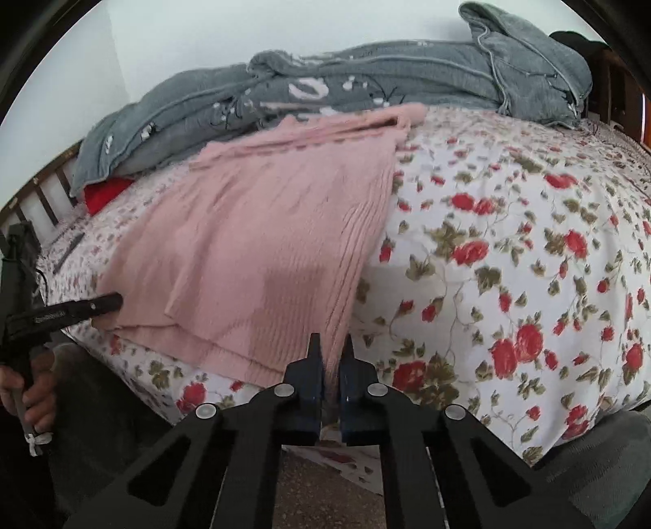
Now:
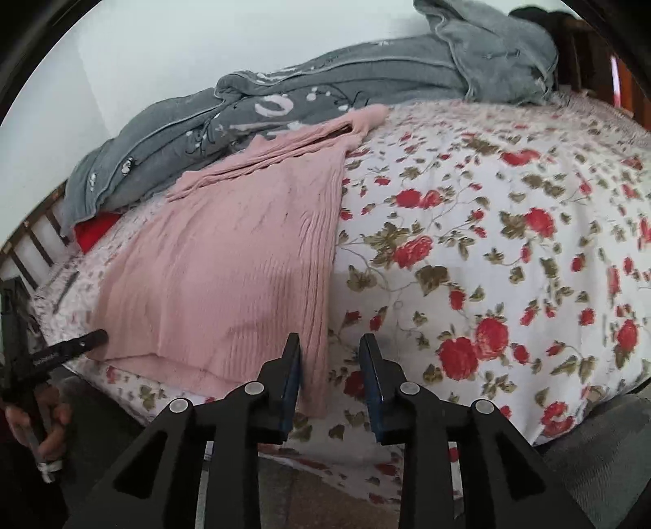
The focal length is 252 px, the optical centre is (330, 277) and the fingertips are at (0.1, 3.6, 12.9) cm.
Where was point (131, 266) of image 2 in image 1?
[150, 232]
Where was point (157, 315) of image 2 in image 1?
[179, 285]
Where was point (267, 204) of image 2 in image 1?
[308, 186]
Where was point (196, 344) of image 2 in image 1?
[218, 321]
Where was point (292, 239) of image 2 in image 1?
[335, 225]
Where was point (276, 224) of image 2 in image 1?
[318, 207]
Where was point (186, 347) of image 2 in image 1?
[207, 323]
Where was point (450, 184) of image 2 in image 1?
[501, 195]
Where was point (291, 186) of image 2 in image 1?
[336, 170]
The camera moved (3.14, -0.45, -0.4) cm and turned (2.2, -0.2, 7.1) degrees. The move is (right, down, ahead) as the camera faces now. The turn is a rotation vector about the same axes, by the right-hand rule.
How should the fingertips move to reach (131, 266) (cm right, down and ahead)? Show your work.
Match in image 1: (150, 232)
Lens distortion: too large to triangulate
Depth by eye ≈ 23.5 cm
Right of the camera ≈ -24.2 cm
Down from the camera ≈ -1.3 cm
From the fingertips = (right, down, depth) - fingertips = (-24.2, -1.3, 23.5) - (0.1, 3.6, 12.9) = (-24.3, -4.9, 10.6) cm
If I closed now, would that point be between the fingertips? no
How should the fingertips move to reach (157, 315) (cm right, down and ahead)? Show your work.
Match in image 1: (179, 285)
Lens distortion: too large to triangulate
Depth by eye ≈ 17.3 cm
Right of the camera ≈ -14.5 cm
Down from the camera ≈ 3.2 cm
From the fingertips = (right, down, depth) - fingertips = (-14.5, 3.2, 17.3) - (0.1, 3.6, 12.9) = (-14.6, -0.4, 4.4) cm
If I closed now, would that point be between the fingertips? no
